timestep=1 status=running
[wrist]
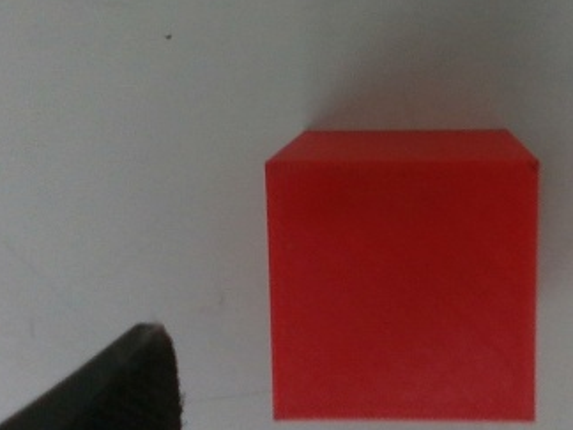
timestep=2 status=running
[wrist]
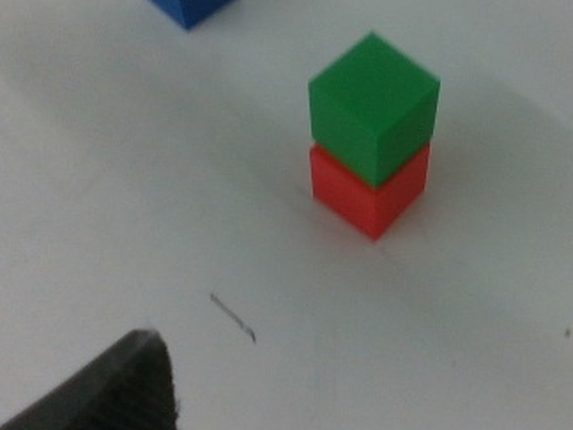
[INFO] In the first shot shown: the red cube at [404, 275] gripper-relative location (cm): left: 0, up: 0, forward: 3
